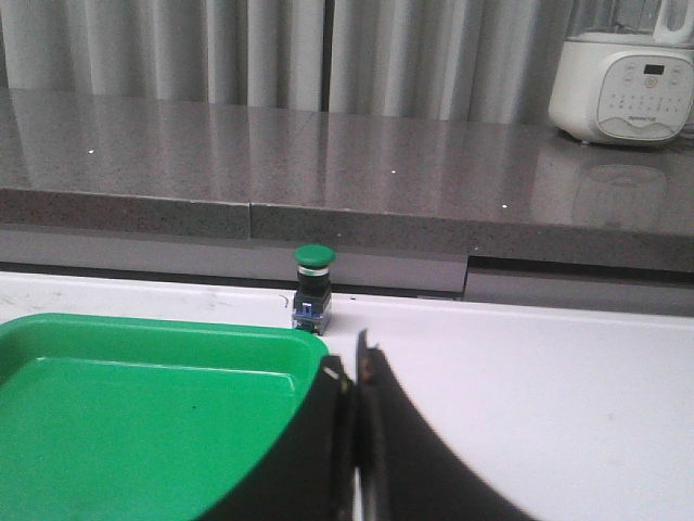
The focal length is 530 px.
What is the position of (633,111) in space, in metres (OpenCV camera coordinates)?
(0.460, -0.217, 0.855)

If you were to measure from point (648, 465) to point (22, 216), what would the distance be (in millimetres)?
589

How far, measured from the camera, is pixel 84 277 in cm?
57.0

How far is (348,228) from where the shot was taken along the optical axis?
0.534 meters

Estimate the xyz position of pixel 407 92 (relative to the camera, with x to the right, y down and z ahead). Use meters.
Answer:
(0.130, -0.318, 1.099)

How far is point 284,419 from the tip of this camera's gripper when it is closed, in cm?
28.6

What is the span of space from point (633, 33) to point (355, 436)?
109.4 cm

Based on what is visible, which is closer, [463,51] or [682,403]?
[682,403]

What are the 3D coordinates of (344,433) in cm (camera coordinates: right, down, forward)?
(0.0, 2.9, 8.3)

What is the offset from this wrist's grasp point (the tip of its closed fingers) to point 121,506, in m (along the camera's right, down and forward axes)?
(-0.131, 0.117, 0.193)

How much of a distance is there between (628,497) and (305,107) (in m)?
0.937

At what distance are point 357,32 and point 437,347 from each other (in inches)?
30.40

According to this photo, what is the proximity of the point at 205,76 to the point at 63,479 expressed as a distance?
0.950m

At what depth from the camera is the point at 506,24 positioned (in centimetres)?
107.4

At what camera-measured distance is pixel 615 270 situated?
1.829ft

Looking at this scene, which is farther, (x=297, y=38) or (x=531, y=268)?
(x=297, y=38)

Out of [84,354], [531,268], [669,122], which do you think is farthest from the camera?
[669,122]

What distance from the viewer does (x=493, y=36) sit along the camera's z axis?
42.74 inches

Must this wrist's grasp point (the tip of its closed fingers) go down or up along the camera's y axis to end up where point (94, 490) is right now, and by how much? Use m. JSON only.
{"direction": "down", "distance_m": 0.111}

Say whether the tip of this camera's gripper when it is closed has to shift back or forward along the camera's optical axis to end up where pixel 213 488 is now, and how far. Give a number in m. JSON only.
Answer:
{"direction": "forward", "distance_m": 0.209}

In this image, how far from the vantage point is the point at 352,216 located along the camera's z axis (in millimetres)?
529

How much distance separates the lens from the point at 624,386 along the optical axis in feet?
1.471

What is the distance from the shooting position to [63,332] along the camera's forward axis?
1.412 feet

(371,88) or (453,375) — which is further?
(371,88)

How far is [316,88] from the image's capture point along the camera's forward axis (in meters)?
1.096

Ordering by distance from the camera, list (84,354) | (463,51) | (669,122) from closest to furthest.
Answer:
(84,354) < (669,122) < (463,51)
